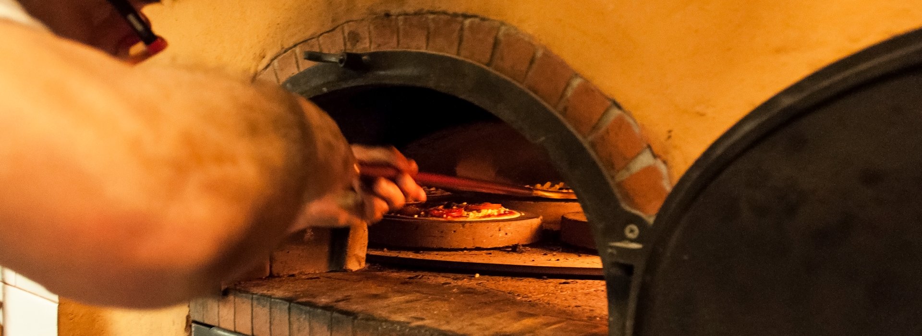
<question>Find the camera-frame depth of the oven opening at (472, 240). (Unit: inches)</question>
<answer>57.0 inches</answer>
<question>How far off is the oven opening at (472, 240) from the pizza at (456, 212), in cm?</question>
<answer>7.3 centimetres</answer>
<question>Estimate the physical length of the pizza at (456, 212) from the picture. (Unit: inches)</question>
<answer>10.8 inches</answer>
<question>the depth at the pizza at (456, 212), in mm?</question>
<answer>1484 millimetres</answer>
